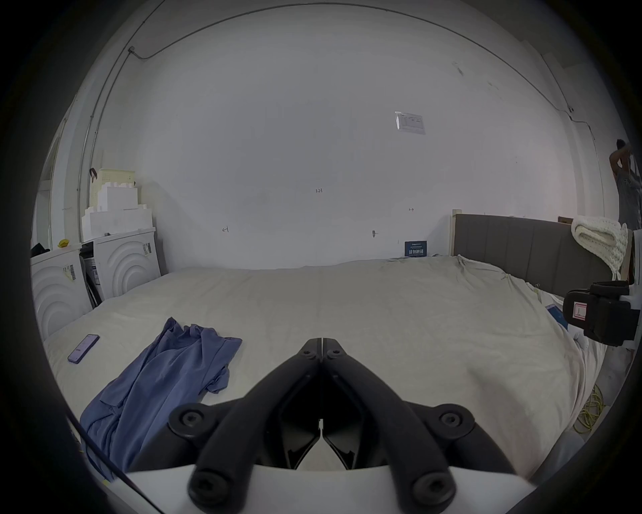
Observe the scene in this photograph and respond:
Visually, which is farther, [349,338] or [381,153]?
[381,153]

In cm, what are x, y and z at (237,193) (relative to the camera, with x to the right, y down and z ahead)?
(-54.5, -41.9, 111.8)

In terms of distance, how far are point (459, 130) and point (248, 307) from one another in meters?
1.824

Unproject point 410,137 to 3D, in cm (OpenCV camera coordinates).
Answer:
(61.0, -83.2, 104.3)

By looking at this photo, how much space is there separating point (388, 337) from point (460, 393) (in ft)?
0.741

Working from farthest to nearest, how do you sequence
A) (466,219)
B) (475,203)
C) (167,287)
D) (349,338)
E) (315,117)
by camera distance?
(475,203)
(315,117)
(466,219)
(167,287)
(349,338)

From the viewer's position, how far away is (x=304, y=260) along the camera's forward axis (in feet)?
3.978

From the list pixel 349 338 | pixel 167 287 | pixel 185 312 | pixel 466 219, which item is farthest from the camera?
pixel 466 219

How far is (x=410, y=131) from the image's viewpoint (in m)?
1.033

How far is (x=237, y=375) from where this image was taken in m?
0.315

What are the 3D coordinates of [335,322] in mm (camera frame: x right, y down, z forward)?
(40, 182, 511)

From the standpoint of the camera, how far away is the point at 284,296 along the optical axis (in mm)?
699

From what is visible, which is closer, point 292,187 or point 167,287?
point 167,287

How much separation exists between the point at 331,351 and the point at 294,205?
112.6 cm

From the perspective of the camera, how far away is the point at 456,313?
0.471 meters

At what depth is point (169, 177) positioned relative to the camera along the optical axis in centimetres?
107.0

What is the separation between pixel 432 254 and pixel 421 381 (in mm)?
1144

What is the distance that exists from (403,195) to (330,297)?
87.9cm

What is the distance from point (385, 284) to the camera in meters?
0.756

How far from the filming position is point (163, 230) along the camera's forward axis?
1154mm

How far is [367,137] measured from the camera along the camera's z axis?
3.443ft

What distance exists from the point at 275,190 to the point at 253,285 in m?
0.623

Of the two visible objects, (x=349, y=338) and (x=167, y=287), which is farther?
(x=167, y=287)
